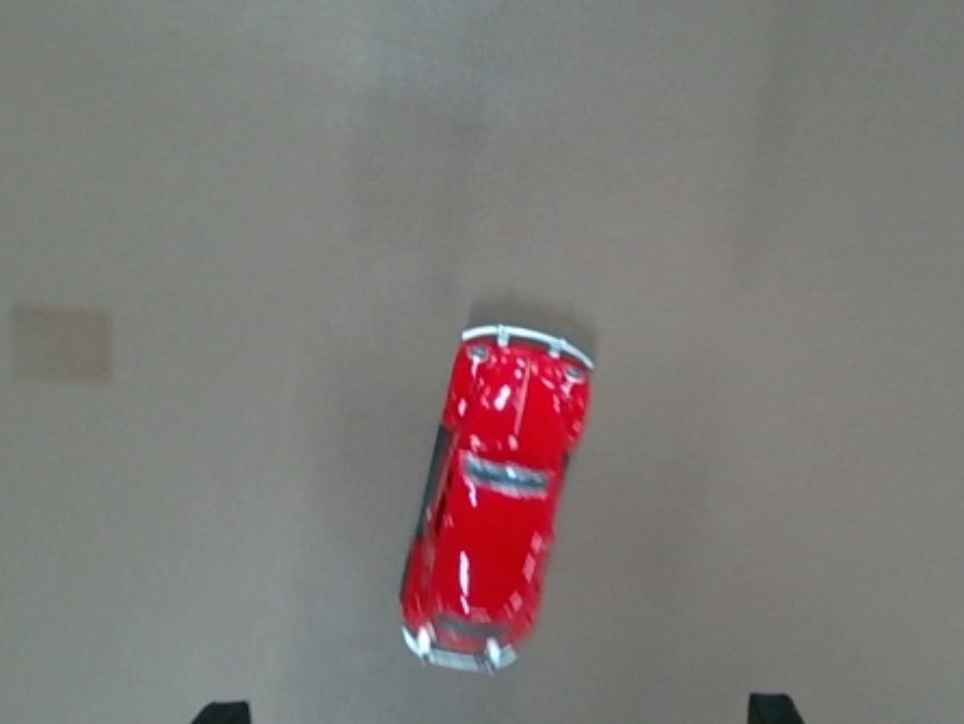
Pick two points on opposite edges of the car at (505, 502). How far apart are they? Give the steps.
True size ~ 4.3 cm
Endpoints: (426, 483), (554, 514)
Apparent size = sqrt((554 - 426)**2 + (514 - 483)**2) = 132 px
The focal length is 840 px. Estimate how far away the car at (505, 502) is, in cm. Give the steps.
Distance = focal length * true size / apparent size = 840 * 4.3 / 132 = 27.4 cm
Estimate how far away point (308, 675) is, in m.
0.293
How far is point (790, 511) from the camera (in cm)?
30.4
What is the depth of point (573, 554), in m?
0.297
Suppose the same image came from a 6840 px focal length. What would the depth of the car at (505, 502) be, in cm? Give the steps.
Distance = focal length * true size / apparent size = 6840 * 4.3 / 132 = 222.8 cm
